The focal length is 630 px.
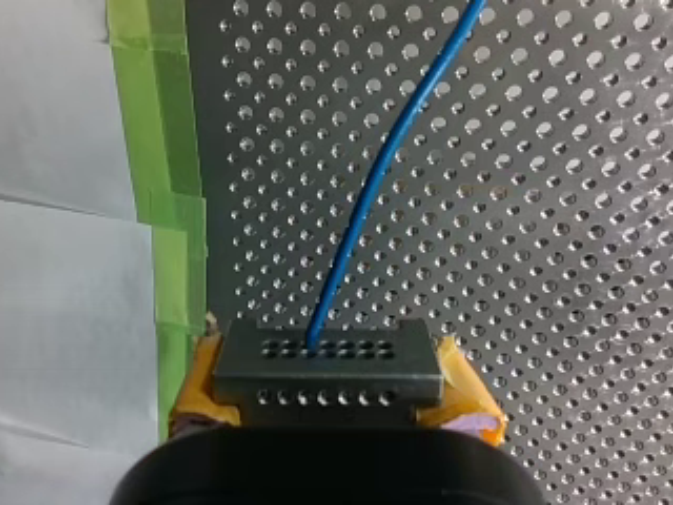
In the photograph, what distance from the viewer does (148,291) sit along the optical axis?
47.3 centimetres

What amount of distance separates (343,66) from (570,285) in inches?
7.81

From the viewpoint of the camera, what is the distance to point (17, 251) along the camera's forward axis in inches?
19.03

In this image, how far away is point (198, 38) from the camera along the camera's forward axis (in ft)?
1.257

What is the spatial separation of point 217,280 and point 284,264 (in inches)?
2.13

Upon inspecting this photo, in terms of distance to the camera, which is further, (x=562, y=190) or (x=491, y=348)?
(x=491, y=348)

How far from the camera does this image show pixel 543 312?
425 mm

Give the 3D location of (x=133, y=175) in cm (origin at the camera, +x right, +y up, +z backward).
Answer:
(-13.9, 5.2, -43.1)

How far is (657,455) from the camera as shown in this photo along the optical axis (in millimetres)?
455

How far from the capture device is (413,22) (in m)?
0.359

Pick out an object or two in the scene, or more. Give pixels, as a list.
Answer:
- connector [327,365]

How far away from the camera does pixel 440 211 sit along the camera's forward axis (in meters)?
0.404

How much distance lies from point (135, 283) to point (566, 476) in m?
0.357

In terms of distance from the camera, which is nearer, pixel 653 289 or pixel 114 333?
pixel 653 289

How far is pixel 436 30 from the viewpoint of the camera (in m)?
0.359

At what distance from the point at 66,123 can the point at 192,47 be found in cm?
10.9

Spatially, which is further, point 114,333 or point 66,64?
point 114,333

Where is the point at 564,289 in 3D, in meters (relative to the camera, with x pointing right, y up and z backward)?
(0.147, -0.024, -0.412)
